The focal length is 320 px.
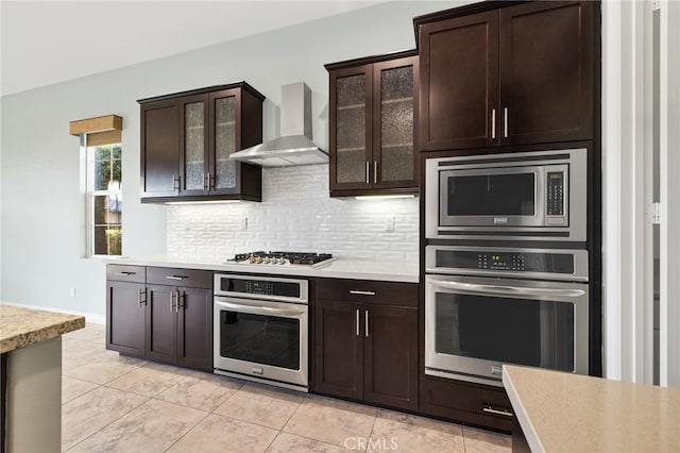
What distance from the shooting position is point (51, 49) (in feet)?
11.1

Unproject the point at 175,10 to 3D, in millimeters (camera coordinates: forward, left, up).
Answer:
(2756, 1429, 1882)

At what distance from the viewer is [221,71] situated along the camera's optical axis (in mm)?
3348

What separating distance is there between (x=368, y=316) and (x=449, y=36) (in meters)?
1.81

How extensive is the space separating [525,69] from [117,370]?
148 inches

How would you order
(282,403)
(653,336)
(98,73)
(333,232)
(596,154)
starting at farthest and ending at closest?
1. (98,73)
2. (333,232)
3. (282,403)
4. (596,154)
5. (653,336)

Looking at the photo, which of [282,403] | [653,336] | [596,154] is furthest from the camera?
[282,403]

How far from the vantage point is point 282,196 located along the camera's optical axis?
10.1 ft

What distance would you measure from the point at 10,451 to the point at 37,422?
0.06 m

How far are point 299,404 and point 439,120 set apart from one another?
2113 millimetres

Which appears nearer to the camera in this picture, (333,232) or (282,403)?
(282,403)

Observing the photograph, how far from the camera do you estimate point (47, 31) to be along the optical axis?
306cm

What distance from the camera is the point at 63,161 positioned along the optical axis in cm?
413

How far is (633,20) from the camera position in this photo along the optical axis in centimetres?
131

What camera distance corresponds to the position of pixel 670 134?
3.47ft

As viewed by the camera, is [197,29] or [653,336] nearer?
[653,336]

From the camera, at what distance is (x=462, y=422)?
1.97 metres

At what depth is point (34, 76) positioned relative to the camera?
3992mm

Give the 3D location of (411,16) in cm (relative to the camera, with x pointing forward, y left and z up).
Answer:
(269, -61, 178)

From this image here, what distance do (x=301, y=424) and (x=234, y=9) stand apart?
3317 mm

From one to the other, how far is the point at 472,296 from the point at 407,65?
5.43 ft

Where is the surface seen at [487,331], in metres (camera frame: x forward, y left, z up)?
(1.84, -0.85, -0.61)

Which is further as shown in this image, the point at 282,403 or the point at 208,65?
the point at 208,65
